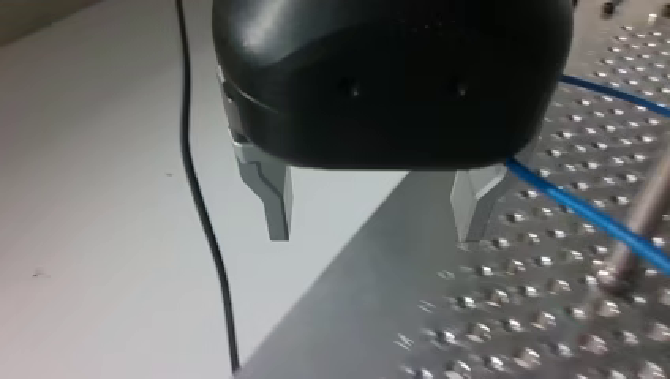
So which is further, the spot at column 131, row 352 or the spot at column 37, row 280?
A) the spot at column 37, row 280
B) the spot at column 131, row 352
A

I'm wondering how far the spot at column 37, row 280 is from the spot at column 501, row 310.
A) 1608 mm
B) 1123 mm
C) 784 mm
B

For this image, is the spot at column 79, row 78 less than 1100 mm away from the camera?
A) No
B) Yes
A

